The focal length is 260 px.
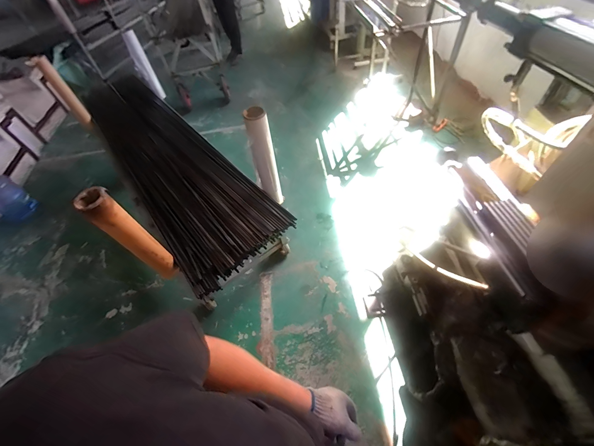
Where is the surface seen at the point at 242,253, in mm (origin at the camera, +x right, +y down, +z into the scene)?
(-225, 129, 1097)

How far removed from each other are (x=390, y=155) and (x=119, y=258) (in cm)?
246.2

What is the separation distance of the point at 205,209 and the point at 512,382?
1.49 m

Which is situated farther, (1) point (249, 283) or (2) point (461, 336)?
(1) point (249, 283)

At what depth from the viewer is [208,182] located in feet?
4.69

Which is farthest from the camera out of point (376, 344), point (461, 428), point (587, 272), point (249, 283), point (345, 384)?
point (249, 283)

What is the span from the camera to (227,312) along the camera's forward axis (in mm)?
1630

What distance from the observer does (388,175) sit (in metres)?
2.35

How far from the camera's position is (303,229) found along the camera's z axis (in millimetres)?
1953

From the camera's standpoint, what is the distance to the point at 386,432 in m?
1.22

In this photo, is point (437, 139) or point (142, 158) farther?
point (437, 139)

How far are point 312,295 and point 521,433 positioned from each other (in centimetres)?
103.7

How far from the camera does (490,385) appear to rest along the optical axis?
1.11m

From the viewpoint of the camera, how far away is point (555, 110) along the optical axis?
165.7 cm

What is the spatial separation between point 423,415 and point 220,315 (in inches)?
45.94

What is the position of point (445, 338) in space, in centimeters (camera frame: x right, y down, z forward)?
(68.8, 53.3, 121.9)

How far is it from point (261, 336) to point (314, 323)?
312 millimetres

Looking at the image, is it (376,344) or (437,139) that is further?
(437,139)

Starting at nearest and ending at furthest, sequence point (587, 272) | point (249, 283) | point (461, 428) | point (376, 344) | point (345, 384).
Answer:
point (587, 272)
point (461, 428)
point (345, 384)
point (376, 344)
point (249, 283)

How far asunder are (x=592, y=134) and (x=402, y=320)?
3.701 ft

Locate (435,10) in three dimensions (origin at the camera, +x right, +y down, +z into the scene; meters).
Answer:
(1.079, -1.650, 2.049)

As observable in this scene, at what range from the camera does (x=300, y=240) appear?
1904 mm

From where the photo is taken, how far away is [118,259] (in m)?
2.07
